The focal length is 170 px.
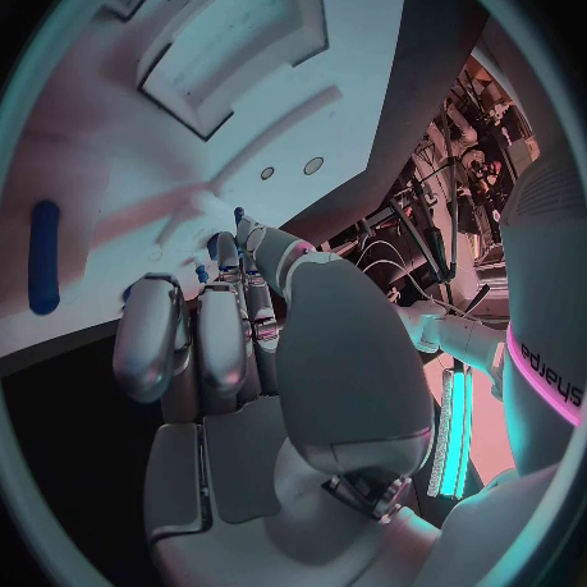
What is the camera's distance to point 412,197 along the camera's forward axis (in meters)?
0.65

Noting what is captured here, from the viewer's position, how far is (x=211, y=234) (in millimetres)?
169

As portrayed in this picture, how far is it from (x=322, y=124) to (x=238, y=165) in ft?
0.24

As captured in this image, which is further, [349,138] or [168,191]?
[349,138]

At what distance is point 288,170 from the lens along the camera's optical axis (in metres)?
0.14

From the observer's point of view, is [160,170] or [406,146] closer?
[160,170]

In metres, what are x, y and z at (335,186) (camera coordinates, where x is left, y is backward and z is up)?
(-0.063, -0.233, 0.128)

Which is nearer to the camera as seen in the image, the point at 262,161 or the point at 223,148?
the point at 223,148

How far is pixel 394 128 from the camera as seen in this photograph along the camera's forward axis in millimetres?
155

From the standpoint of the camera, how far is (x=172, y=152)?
0.07m

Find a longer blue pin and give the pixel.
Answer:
[45, 256]

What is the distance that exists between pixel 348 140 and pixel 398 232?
147.0cm

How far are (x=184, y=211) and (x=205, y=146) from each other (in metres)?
0.05

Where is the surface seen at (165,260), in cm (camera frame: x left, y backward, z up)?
(14.4, -16.1, 3.0)

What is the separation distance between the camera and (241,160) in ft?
0.36

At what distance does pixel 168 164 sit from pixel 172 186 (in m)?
0.02

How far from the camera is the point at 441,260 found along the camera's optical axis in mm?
545

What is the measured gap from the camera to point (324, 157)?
0.15m
